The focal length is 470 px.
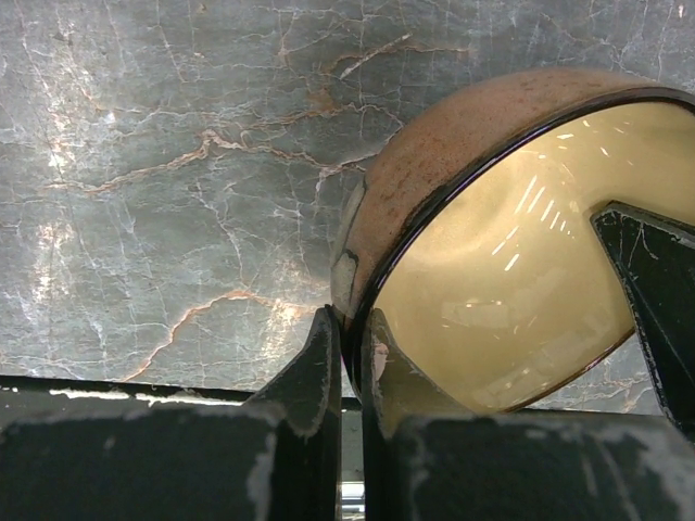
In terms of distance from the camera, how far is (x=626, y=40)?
216 mm

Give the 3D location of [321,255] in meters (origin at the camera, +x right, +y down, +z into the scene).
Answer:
(-0.011, -0.002, 0.210)

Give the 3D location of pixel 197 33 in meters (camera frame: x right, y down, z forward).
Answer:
(-0.053, -0.081, 0.168)

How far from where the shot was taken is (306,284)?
21.3cm

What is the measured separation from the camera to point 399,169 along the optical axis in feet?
0.41

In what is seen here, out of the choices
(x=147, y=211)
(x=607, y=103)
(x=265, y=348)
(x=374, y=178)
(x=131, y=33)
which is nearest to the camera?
(x=607, y=103)

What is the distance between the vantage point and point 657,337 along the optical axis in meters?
0.16

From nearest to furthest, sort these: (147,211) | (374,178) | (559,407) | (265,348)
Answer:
(374,178)
(147,211)
(265,348)
(559,407)

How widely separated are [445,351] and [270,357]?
82 mm

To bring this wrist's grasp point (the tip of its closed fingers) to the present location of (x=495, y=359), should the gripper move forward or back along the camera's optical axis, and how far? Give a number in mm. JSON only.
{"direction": "forward", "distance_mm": 42}

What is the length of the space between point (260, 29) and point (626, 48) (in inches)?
6.70

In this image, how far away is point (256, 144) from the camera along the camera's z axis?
18.7cm

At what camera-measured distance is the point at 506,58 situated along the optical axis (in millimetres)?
203

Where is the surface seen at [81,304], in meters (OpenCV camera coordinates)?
(-0.106, 0.018, 0.189)

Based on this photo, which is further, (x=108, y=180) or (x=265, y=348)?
(x=265, y=348)

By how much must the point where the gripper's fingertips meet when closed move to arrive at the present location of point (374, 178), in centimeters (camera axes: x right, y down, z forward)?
(0.6, -4.3, -1.4)

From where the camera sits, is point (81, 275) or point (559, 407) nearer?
point (81, 275)

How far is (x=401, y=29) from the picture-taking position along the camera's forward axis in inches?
7.35

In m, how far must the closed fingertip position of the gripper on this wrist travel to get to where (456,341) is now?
0.06

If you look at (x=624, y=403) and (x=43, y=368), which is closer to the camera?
(x=43, y=368)

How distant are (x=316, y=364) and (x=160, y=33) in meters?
0.14

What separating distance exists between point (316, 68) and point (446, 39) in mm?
57

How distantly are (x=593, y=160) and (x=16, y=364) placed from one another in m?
0.23

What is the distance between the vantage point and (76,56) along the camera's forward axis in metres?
0.16

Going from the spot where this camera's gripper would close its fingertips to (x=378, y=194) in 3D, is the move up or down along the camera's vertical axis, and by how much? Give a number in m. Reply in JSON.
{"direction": "up", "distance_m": 0.037}

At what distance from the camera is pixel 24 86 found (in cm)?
16.0

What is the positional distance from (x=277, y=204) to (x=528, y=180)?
0.10 metres
